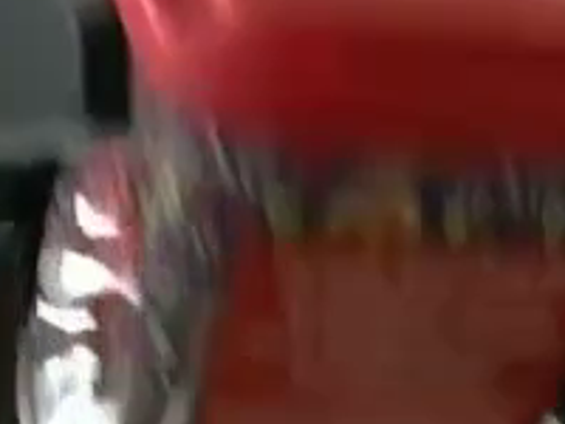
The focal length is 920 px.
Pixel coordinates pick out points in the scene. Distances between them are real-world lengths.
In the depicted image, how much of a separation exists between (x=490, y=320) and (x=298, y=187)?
0.024 meters

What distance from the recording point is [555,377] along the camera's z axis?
0.298 ft

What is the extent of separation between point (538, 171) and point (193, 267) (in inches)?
1.12

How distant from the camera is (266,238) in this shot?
72 mm

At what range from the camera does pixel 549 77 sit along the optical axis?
0.235ft

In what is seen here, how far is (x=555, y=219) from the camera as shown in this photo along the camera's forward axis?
0.078 meters

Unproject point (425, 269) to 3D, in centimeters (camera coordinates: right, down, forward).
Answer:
(1.2, 0.5, 7.8)

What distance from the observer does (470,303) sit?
82 mm

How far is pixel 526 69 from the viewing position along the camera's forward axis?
0.071m

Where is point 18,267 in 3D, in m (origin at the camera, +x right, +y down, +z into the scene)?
(-0.030, 0.006, 0.102)

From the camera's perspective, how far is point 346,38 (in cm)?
6.7

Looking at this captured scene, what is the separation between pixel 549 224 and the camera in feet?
0.257

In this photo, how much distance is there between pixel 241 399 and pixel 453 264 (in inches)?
0.86

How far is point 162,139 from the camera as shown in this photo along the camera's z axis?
2.80 inches

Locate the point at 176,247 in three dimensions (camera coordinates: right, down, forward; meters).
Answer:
(-0.009, 0.003, 0.074)
